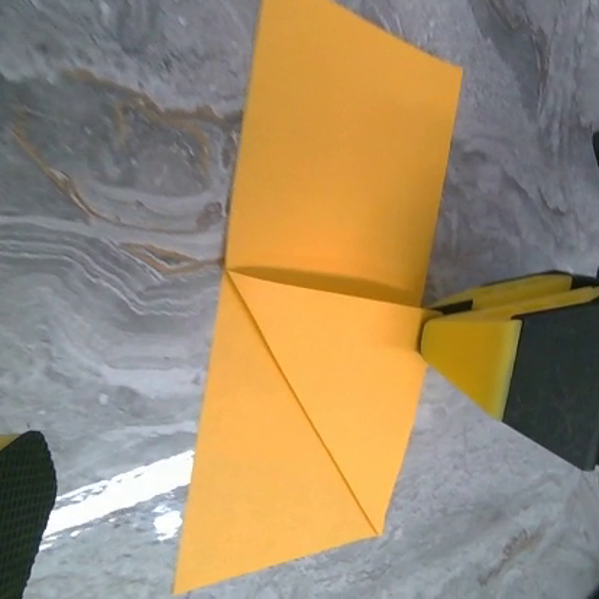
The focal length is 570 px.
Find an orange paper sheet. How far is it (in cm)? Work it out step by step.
Location: (316, 368)
Opposite edges: (287, 559), (366, 22)
Size in pixels = sqrt((366 - 287)**2 + (559 - 22)**2) = 543 px
Actual size ~ 19.1 cm
Distance from the camera = focal length * actual size / size in pixels = 570 * 19.1 / 543 = 20.0 cm
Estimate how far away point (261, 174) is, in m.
0.18
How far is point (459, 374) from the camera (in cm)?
20.0
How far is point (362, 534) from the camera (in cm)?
21.9
